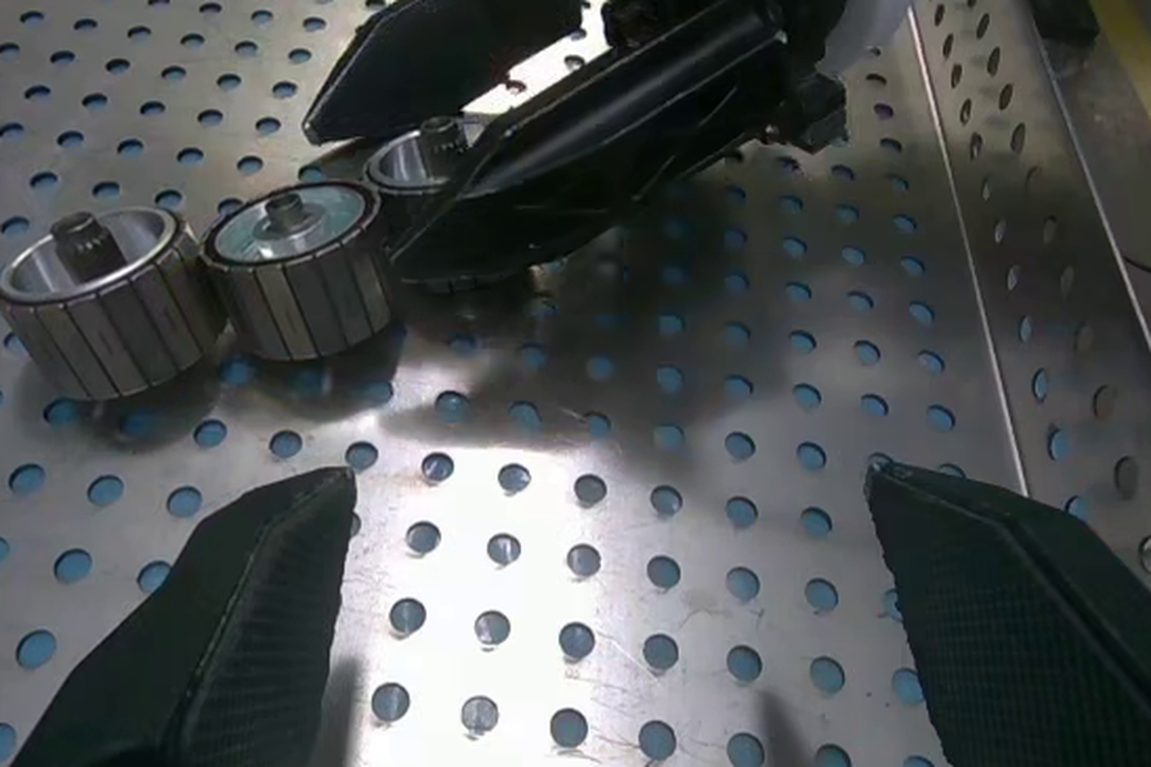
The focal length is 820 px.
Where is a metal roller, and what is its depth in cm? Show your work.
Position in the image: (110, 305)
Edge pixels: (32, 355), (196, 246)
Size in pixels = √((196 − 32)² + (355 − 246)²) = 197 px
Physical size ≈ 3.5 cm
Distance from the camera = focal length × physical size ÷ size in pixels = 820 × 3.5 ÷ 197 = 14.6 cm
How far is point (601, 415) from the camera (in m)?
0.169
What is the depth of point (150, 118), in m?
0.210
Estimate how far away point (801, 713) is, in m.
0.138
